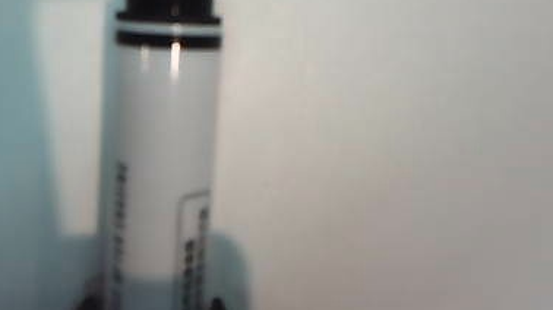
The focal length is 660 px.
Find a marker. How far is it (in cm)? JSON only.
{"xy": [167, 35], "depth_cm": 8.5}
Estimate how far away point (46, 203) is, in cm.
10.1
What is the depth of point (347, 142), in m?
0.106
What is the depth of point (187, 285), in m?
0.090
